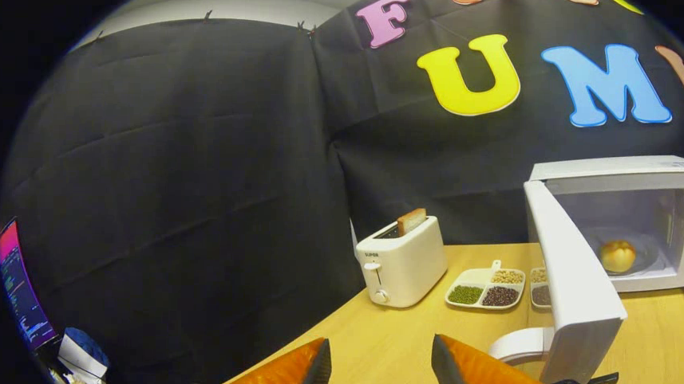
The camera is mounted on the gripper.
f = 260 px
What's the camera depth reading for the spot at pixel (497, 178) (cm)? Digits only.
68
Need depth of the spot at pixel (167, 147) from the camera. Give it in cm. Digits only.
62
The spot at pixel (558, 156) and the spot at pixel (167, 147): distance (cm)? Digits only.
109
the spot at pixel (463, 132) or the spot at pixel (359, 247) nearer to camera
spot at pixel (359, 247)
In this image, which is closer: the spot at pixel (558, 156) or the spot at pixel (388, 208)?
spot at pixel (558, 156)
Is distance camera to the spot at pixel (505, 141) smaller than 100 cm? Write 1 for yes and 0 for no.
1
